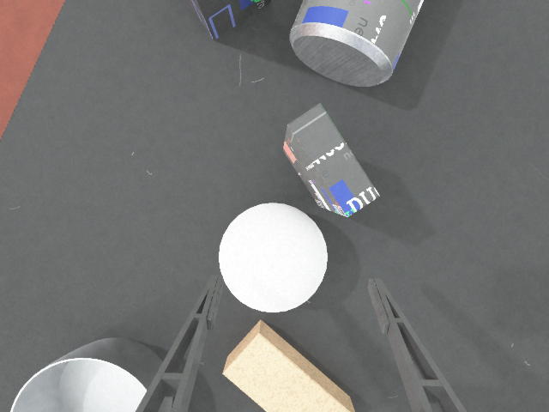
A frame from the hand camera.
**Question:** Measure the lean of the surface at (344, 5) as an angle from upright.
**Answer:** around 76°

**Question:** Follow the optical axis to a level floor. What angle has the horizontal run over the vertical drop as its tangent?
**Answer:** around 3°

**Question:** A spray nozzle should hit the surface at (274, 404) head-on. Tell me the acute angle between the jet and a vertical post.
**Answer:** around 0°

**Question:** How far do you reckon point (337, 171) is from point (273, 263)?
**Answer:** around 6.4 cm

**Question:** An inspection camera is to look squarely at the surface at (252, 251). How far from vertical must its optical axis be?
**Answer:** around 23°

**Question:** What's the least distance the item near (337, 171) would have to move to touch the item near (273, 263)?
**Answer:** around 1.1 cm

